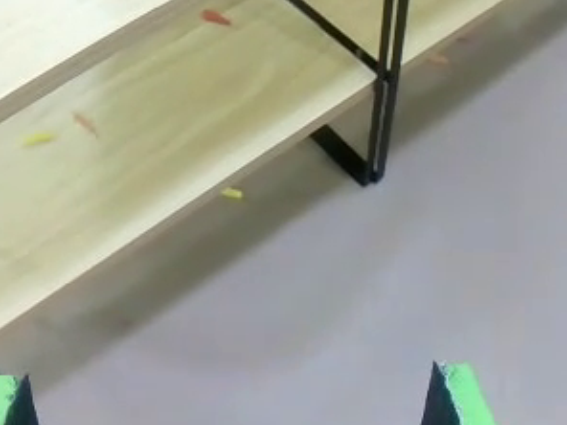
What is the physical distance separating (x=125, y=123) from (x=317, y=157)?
232 millimetres

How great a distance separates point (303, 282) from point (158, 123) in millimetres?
205

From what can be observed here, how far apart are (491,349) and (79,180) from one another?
1.248 feet

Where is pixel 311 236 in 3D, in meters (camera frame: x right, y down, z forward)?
(0.027, 0.023, 0.656)

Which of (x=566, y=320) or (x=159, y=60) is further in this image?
(x=566, y=320)

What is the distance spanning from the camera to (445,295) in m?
0.622

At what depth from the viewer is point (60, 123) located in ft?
1.747

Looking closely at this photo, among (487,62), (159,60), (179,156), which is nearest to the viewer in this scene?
(179,156)

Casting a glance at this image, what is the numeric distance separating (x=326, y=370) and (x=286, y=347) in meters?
0.041

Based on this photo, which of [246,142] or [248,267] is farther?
[248,267]

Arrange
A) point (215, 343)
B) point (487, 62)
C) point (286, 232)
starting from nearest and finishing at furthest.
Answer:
1. point (215, 343)
2. point (286, 232)
3. point (487, 62)

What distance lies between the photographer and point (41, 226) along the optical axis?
48.5 cm

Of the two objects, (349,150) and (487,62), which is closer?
(349,150)

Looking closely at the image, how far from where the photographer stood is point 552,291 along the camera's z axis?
0.621 meters

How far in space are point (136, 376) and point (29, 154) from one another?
0.708 ft

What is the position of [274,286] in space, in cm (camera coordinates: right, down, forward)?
(-0.7, 6.7, 63.2)

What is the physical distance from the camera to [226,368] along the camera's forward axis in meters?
0.593

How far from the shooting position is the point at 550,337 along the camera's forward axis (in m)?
0.600

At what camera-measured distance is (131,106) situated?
538 mm

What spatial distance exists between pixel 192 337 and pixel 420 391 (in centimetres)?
20.6

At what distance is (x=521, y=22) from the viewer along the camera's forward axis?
791 mm

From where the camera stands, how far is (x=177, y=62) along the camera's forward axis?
55.9 centimetres

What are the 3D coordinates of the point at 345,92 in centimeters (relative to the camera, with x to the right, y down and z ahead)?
(4.9, -9.3, 53.8)
